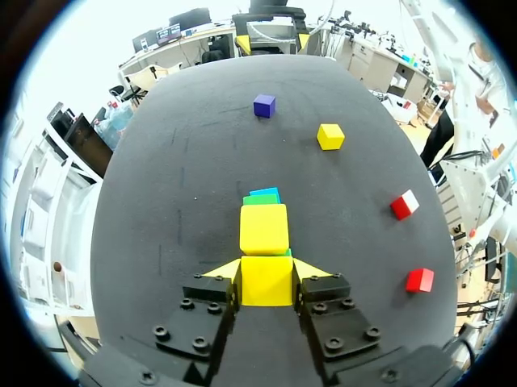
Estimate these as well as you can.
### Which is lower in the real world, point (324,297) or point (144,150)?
Point (144,150)

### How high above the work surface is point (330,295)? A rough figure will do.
~0.11 meters

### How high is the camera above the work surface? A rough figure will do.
~0.20 meters

